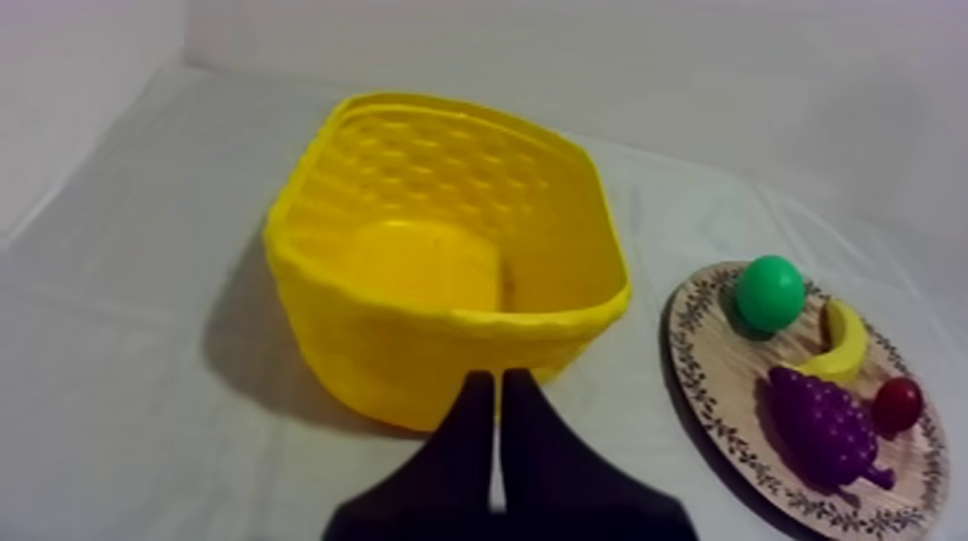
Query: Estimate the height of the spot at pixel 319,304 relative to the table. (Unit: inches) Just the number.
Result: 3
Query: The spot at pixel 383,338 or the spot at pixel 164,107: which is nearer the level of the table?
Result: spot at pixel 164,107
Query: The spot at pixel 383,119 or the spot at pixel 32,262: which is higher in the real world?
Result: spot at pixel 383,119
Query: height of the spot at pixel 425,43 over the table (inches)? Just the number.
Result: 3
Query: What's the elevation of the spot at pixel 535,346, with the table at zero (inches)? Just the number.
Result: 3
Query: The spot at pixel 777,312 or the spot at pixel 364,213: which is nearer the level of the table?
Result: spot at pixel 364,213
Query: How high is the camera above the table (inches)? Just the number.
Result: 11
